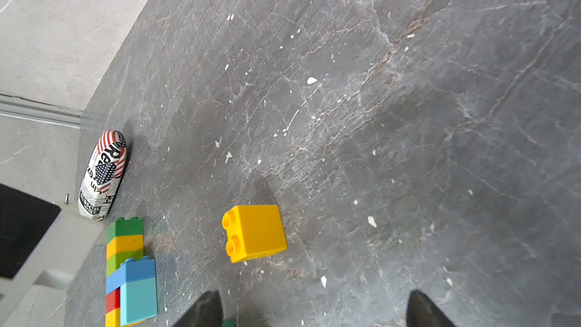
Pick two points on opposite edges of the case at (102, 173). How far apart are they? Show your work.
True size ≈ 5.2 cm
Opposite edges: (86, 168), (120, 180)
Apparent size = √((120 - 86)² + (180 - 168)²) = 36 px
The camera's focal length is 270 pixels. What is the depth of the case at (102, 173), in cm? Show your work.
Depth = focal length · true size / apparent size = 270 · 5.2 / 36 = 39.0 cm
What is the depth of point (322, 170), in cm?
18.9
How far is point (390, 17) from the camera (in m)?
0.172
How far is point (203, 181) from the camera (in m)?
0.284
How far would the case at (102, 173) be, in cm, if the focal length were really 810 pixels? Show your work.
Depth = focal length · true size / apparent size = 810 · 5.2 / 36 = 117.0 cm
